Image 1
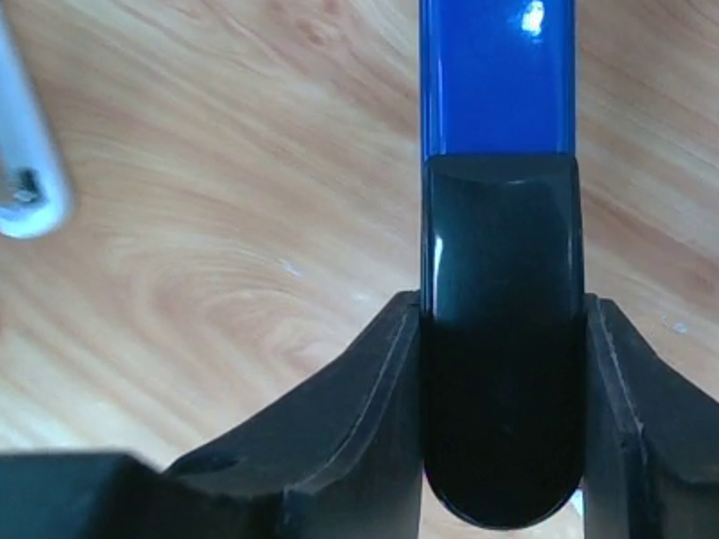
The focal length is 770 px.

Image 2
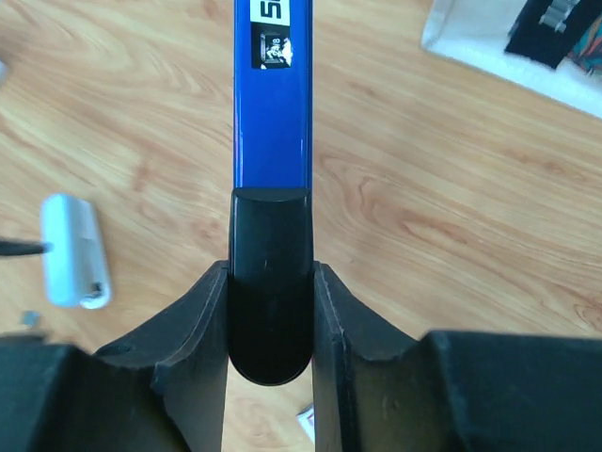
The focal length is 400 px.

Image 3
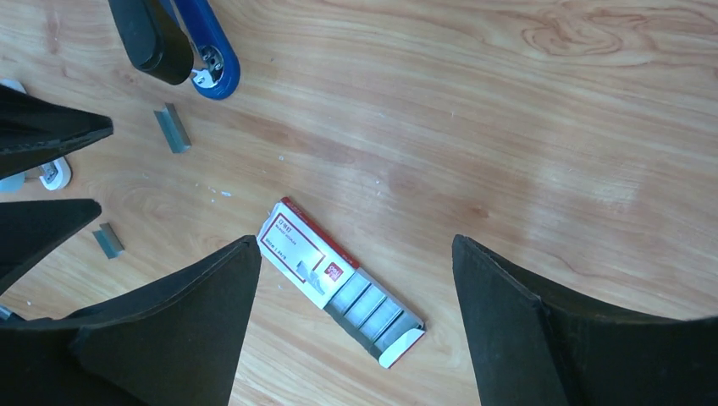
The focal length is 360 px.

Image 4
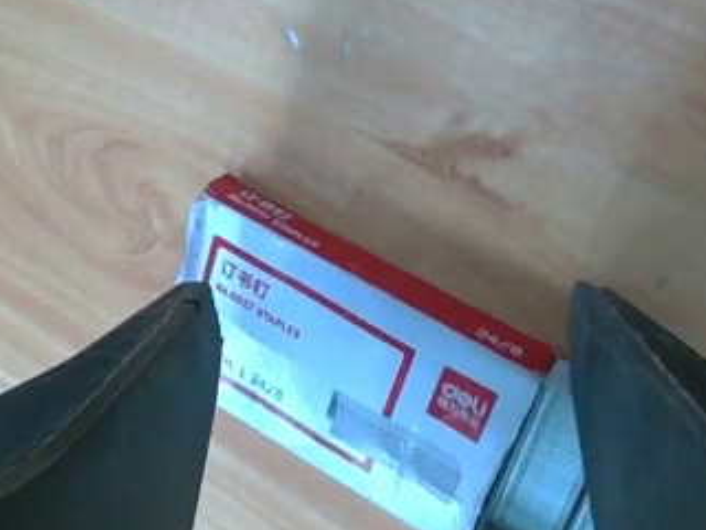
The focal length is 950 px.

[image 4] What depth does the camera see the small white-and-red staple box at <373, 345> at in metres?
0.161 m
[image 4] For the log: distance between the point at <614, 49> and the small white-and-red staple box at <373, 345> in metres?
0.062 m
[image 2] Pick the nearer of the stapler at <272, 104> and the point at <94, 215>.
the stapler at <272, 104>
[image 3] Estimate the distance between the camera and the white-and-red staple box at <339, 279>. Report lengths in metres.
0.233 m
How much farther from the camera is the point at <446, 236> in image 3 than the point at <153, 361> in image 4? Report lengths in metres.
0.105 m
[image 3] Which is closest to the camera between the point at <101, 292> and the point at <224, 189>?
the point at <224, 189>
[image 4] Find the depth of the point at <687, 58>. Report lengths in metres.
0.132 m
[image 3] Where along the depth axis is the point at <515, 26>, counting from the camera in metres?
0.190 m
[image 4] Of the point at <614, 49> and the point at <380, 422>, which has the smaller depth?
the point at <614, 49>
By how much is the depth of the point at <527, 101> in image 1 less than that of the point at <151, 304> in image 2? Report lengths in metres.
0.228 m
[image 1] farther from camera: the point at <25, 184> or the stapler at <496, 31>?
the point at <25, 184>
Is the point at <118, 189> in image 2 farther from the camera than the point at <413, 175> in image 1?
yep
